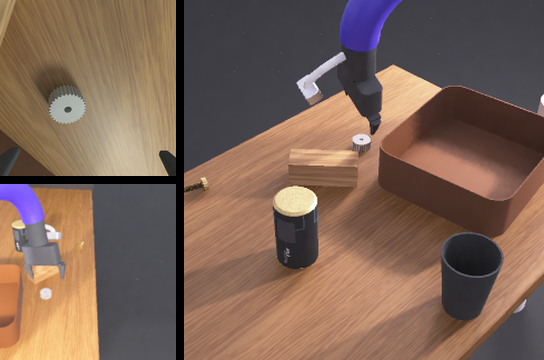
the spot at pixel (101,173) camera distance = 27 centimeters
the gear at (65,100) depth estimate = 17 centimeters
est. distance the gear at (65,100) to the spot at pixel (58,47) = 5 centimeters
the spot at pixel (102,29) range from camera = 16 centimeters
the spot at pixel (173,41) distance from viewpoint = 18 centimeters
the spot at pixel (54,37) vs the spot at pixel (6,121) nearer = the spot at pixel (54,37)
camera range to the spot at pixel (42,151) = 22 centimeters
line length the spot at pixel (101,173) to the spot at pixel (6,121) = 17 centimeters
